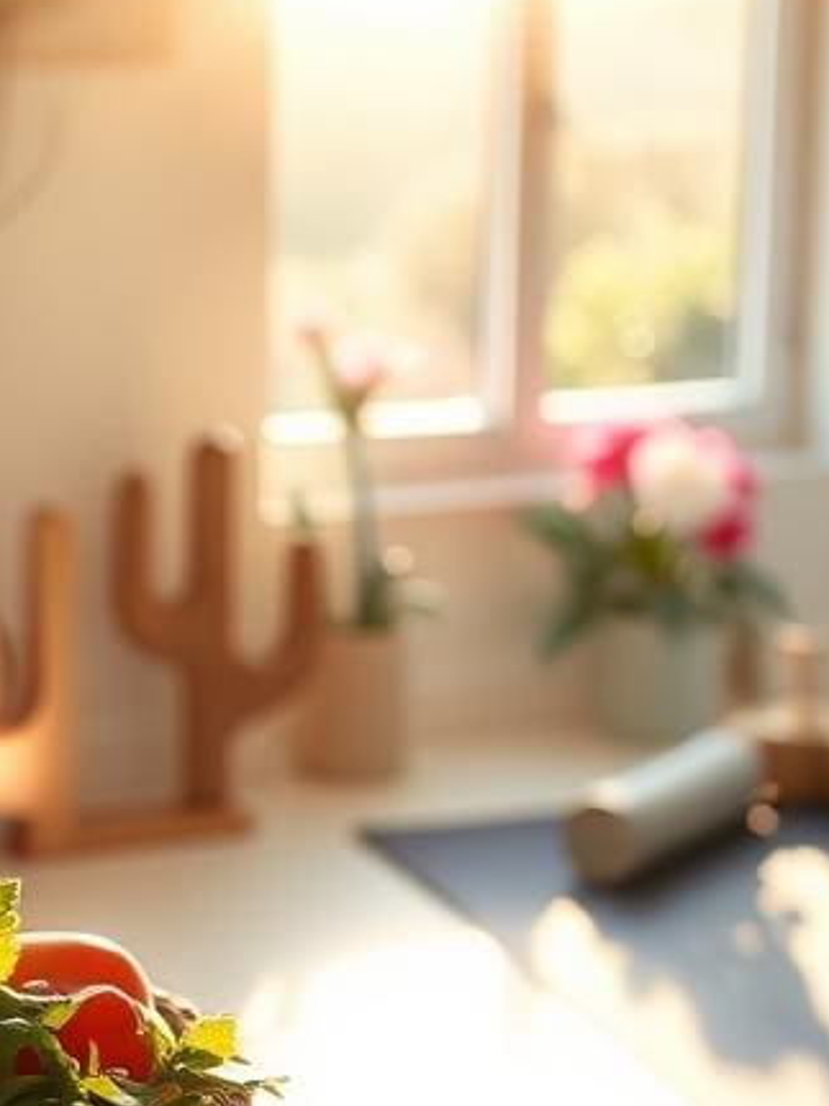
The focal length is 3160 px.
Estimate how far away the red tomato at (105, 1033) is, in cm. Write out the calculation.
Opposite edges: (55, 1033), (155, 1033)
Physical span ≈ 3.5 cm
Apparent span = 155 - 55 = 100 px
Distance = focal length × physical span / apparent span = 3160 × 3.5 / 100 = 110.6 cm
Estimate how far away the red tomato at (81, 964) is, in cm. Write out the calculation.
Opposite edges: (13, 964), (147, 979)
Physical span ≈ 5.0 cm
Apparent span = √((147 - 13)² + (979 - 964)²) = 135 px
Distance = focal length × physical span / apparent span = 3160 × 5.0 / 135 = 117.0 cm
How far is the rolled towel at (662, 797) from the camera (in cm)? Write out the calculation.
Opposite edges: (566, 854), (763, 760)
Physical span ≈ 21.6 cm
Apparent span = √((763 - 566)² + (854 - 760)²) = 218 px
Distance = focal length × physical span / apparent span = 3160 × 21.6 / 218 = 313.1 cm
